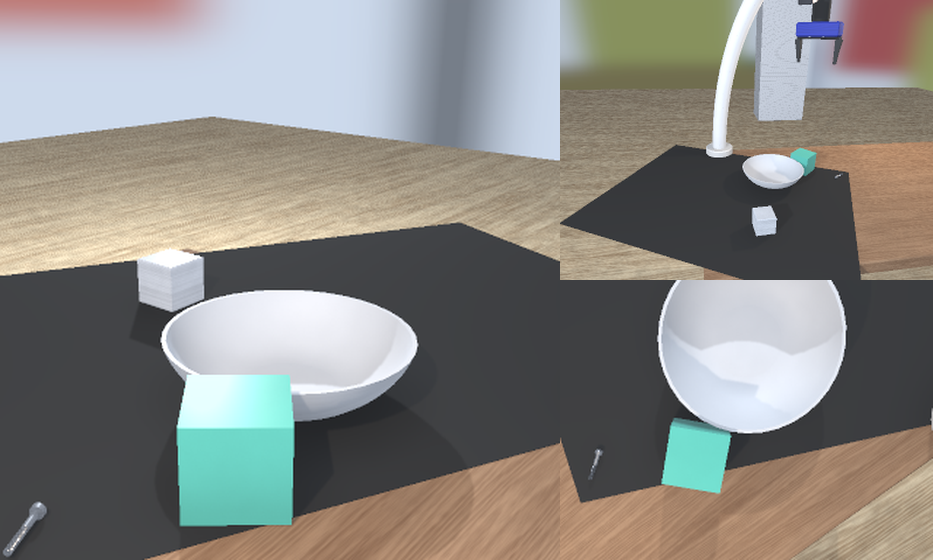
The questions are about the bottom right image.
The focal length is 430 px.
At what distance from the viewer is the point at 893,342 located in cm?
44.2

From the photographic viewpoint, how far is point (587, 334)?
40.7cm

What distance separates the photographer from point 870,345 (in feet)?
1.443

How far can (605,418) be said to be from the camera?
1.376 ft

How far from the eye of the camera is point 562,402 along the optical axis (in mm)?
412

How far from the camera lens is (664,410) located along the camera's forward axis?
0.425 m

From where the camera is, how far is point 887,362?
0.444 meters

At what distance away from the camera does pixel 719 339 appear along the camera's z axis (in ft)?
1.372

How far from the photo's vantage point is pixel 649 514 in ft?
1.440
